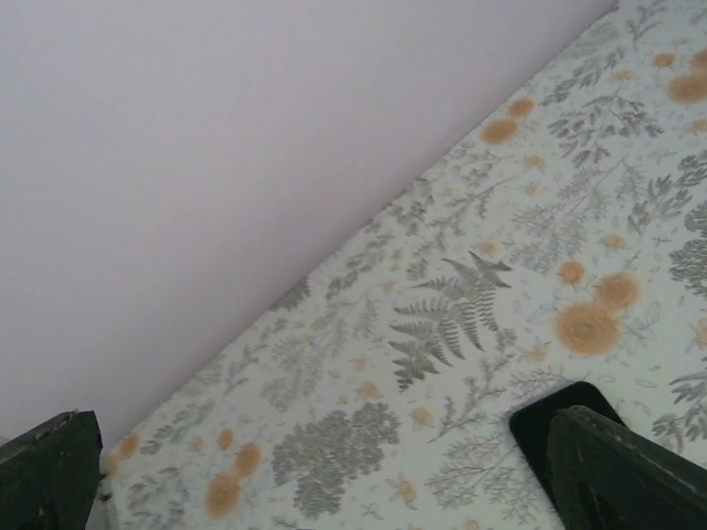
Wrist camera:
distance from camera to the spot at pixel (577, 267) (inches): 17.2
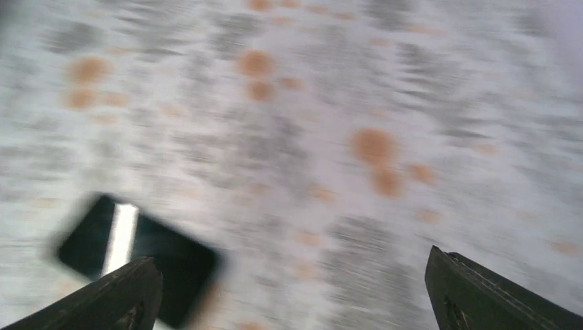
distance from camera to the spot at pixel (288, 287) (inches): 10.1
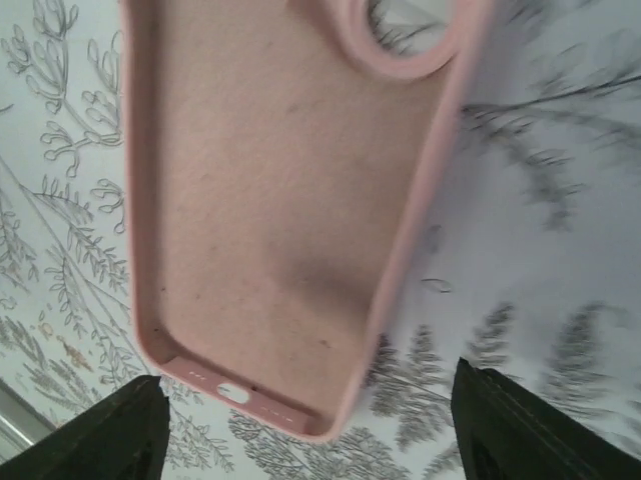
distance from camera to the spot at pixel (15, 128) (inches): 5.4
